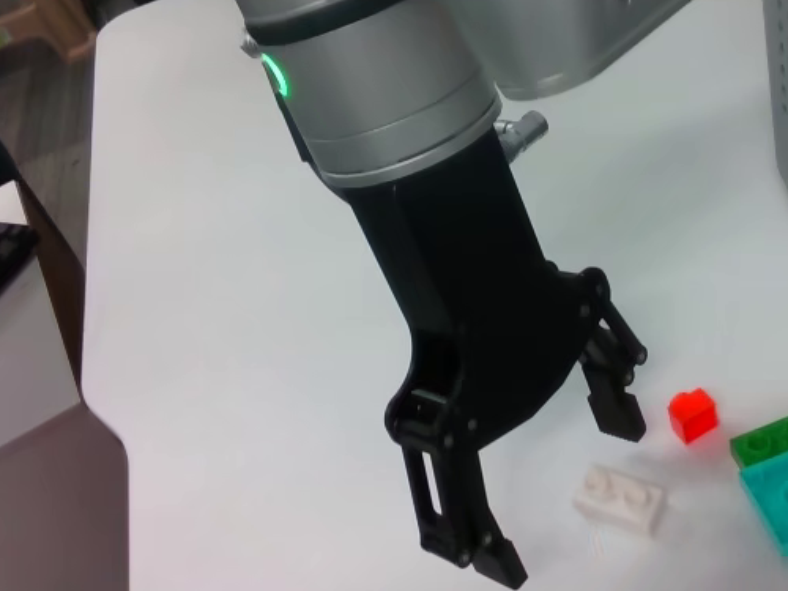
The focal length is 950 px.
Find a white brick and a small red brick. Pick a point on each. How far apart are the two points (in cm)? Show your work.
White brick: pixel (621, 497), depth ≈ 36.2 cm
Small red brick: pixel (692, 412), depth ≈ 36.4 cm
Difference in the image plane ≈ 4.2 cm
Depth difference = 36.4 - 36.2 = 0.2 cm
Distance = √(difference in the image plane² + depth difference²) = √(4.2² + 0.2²) = 4.2 cm
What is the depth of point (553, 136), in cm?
52.4
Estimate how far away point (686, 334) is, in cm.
40.8
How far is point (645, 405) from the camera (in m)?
0.388
